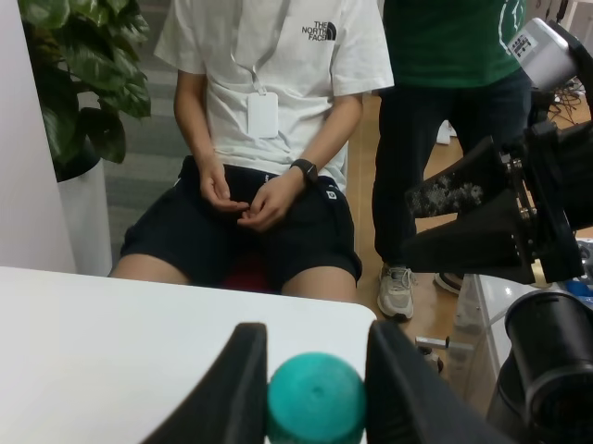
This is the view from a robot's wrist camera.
(1) Which of these is closer to the viewer: the point at (87,394) or the point at (31,233)?
Solution: The point at (87,394).
(2) Quick one: depth of the point at (19,155) (cm)?
Solution: About 80.1 centimeters.
(3) Find the distance between the point at (248,254) and the camera. Answer in cm.
Solution: About 106.0 centimeters.
(4) The point at (303,133) is how far from the point at (19,155) (cm)?
Solution: About 48.1 centimeters.
(5) what depth is the point at (334,169) at
Answer in cm.
Solution: About 113.7 centimeters.
